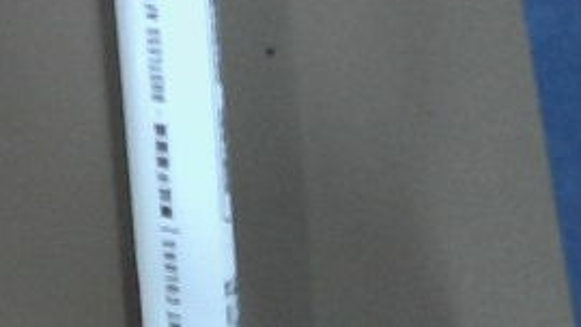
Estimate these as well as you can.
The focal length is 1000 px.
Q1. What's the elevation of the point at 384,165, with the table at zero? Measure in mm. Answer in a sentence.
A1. Relative to the table, the height of the point at 384,165 is 0 millimetres.

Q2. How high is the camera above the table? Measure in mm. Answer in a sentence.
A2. The lens's height over the table is 162 millimetres.

